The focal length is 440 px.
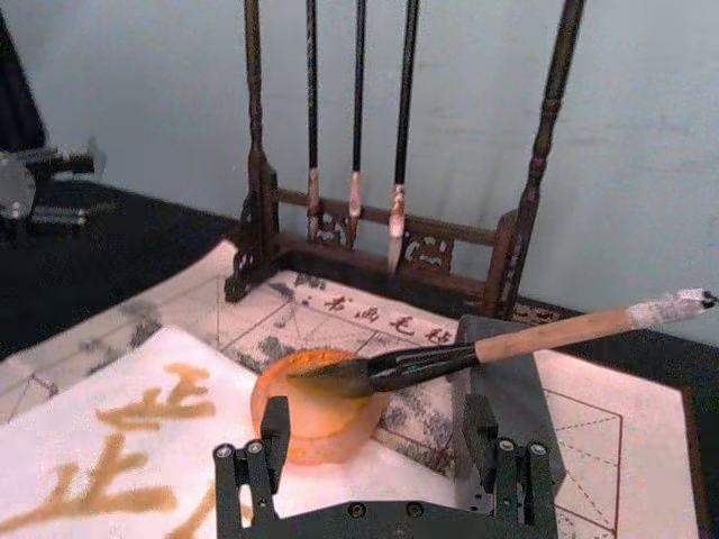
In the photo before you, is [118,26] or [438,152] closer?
[438,152]

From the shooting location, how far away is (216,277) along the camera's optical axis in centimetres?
49.0

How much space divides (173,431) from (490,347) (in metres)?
0.22

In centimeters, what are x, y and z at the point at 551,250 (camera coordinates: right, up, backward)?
(19.8, 1.9, -44.9)

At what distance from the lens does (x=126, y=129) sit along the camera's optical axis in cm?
71.2

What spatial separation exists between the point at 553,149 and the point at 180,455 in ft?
1.31

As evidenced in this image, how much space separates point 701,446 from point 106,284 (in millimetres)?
551

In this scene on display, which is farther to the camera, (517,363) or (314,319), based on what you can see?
(314,319)

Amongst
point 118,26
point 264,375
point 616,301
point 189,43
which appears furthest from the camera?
point 118,26

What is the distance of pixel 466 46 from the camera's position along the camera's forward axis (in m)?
0.41

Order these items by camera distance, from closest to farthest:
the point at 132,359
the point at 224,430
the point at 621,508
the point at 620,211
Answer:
the point at 621,508, the point at 224,430, the point at 132,359, the point at 620,211

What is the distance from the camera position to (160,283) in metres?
0.48

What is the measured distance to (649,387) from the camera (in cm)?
34.5

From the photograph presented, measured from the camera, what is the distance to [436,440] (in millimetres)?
298

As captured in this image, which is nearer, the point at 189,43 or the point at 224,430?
the point at 224,430

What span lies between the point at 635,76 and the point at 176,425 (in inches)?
17.54

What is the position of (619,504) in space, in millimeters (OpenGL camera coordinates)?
(155, -138, -258)

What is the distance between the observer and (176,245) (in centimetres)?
57.3

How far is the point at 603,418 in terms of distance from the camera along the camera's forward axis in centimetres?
31.7

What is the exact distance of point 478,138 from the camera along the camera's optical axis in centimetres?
44.1

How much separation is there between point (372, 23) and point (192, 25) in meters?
0.26

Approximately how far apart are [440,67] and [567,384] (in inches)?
12.34

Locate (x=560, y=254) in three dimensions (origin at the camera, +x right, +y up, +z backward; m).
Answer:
(0.205, 0.016, -0.446)
